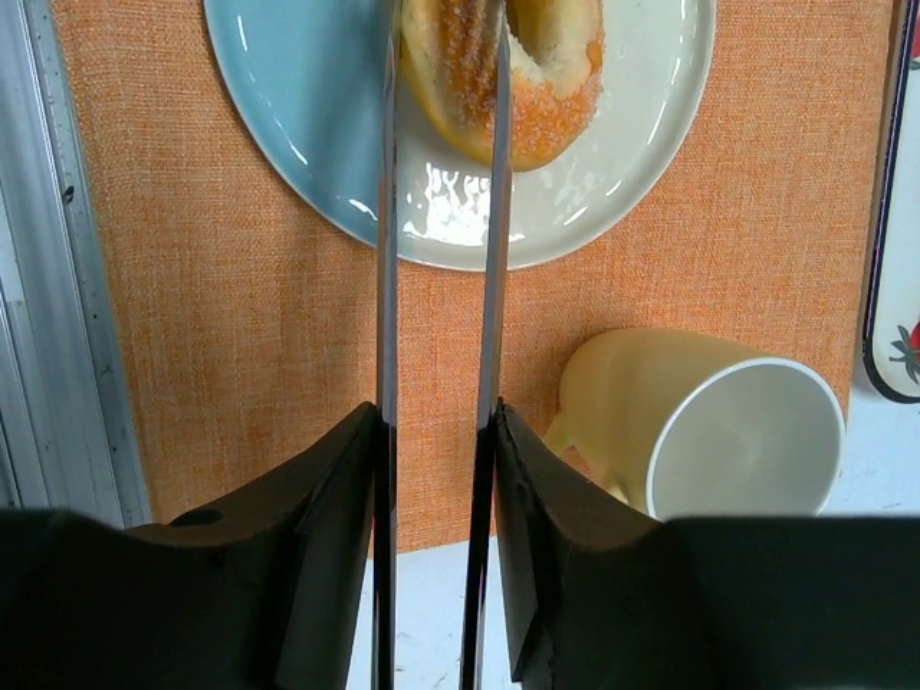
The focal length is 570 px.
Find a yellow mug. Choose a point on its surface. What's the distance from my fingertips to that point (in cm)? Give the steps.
Where the fingertips would meet: at (436, 416), depth ≈ 14.9 cm
Yellow mug: at (666, 388), depth ≈ 19.6 cm
Ahead = object depth − fingertip depth = 19.6 − 14.9 = 4.7 cm
Right of the fingertips ≈ 7.8 cm
Down from the fingertips ≈ -0.4 cm
Total distance = √(ahead² + right² + down²) = √(4.7² + 7.8² + (-0.4)²) = 9.1 cm
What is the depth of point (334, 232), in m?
0.239
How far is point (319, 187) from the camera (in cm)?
22.8
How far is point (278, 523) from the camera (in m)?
0.070
